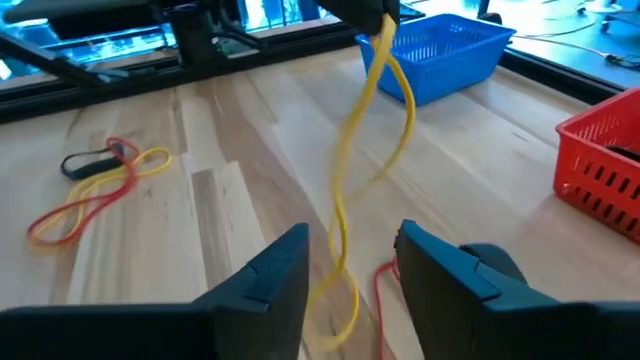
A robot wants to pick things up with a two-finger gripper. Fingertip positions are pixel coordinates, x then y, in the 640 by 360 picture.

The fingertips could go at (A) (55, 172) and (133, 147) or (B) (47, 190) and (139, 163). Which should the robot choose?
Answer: A

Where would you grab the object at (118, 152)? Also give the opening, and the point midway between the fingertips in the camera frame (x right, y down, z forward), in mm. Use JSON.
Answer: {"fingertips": [[47, 176], [140, 152]], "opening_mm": 86, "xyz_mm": [-230, -16, 321]}

